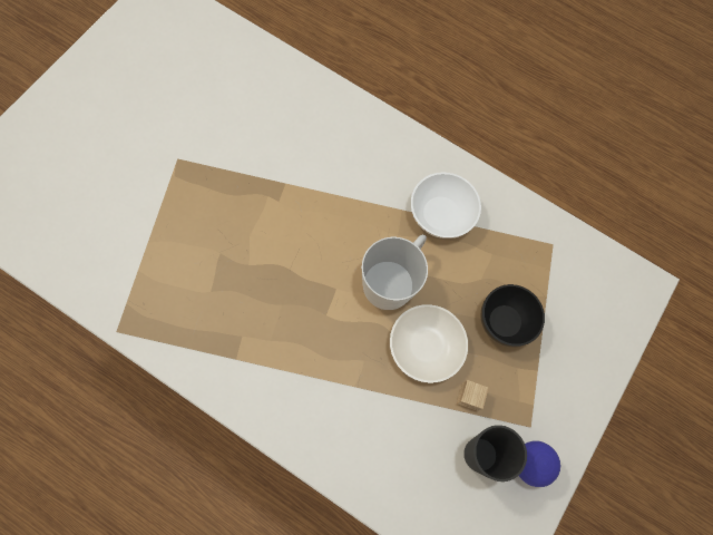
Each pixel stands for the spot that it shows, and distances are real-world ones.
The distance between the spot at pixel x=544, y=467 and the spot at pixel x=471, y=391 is 133 mm.
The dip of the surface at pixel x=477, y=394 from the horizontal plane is 0°.
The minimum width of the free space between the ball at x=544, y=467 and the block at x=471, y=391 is 71 mm.
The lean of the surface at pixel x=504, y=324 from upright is 90°.
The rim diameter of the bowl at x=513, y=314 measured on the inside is 85 mm.
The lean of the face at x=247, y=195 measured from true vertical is 90°.
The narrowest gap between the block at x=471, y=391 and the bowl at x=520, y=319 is 65 mm.
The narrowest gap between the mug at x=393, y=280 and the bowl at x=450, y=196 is 16 mm.
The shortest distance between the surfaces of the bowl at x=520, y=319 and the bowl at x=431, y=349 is 27 mm.
